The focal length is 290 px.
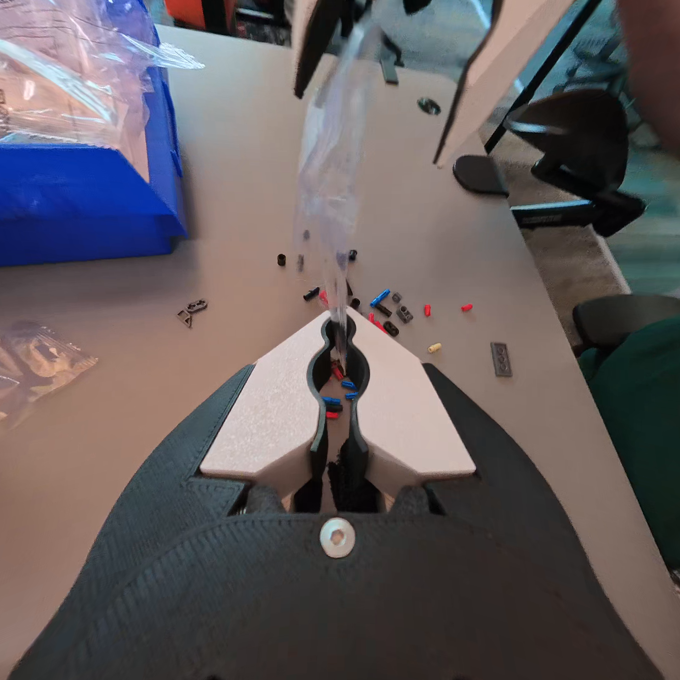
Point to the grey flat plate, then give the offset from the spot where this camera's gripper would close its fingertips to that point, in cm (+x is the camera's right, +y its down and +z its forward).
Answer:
[501, 358], offset (15.2, 3.3, 11.8)

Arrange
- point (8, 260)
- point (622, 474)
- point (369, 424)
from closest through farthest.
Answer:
point (369, 424) < point (8, 260) < point (622, 474)

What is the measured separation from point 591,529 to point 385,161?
0.405 metres

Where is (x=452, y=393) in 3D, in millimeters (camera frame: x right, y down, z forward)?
(33, 16, 84)

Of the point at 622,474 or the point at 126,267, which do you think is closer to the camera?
the point at 126,267

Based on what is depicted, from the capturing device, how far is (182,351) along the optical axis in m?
0.212

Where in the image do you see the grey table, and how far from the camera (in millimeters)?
(239, 184), 276 millimeters

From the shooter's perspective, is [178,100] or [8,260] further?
[178,100]

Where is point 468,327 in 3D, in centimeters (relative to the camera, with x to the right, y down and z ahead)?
(12.5, -1.2, 27.6)

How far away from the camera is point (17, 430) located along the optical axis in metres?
0.176

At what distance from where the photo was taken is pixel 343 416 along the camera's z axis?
221mm

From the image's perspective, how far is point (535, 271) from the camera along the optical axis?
0.322m

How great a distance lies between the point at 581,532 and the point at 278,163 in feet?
1.414

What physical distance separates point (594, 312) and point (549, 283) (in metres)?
1.188

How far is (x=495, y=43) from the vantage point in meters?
0.086

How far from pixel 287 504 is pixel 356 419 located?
0.032m

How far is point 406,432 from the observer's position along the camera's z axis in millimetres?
72

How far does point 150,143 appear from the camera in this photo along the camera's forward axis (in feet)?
0.677

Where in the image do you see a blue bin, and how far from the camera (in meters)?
(84, 206), 0.168 meters

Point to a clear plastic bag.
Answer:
(331, 165)

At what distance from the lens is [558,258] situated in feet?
4.749
